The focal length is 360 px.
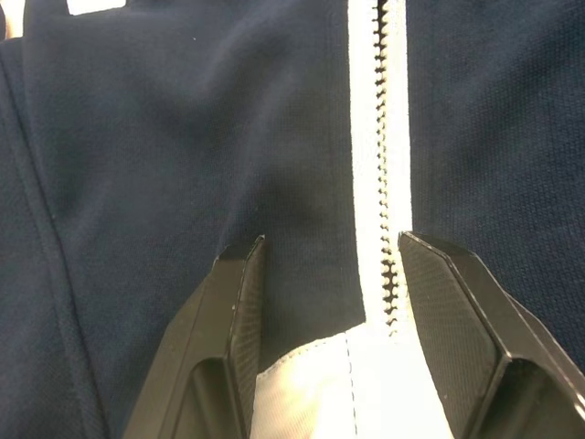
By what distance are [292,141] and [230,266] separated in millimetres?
41

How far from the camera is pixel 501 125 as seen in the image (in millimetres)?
94

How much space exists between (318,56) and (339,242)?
0.175 feet

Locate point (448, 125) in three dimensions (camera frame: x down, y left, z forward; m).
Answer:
(-0.025, -0.042, 0.096)

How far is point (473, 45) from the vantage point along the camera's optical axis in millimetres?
99

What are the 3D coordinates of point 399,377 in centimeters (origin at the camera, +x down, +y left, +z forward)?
(4.0, -2.7, 9.1)

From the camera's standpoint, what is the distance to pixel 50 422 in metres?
0.087

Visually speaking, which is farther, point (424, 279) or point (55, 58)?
point (55, 58)

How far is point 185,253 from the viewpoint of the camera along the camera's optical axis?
9.9cm

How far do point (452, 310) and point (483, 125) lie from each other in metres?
0.052

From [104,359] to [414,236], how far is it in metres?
0.084

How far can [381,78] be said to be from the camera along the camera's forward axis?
0.101 metres

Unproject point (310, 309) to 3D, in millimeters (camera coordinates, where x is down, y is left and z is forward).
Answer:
(24, -5, 97)

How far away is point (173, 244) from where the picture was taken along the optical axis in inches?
3.92

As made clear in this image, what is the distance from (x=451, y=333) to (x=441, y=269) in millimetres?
13

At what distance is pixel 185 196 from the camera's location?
0.337ft

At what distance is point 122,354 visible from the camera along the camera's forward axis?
0.091 metres

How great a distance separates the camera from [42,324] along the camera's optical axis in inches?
3.69

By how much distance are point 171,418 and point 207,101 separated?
8.3 cm
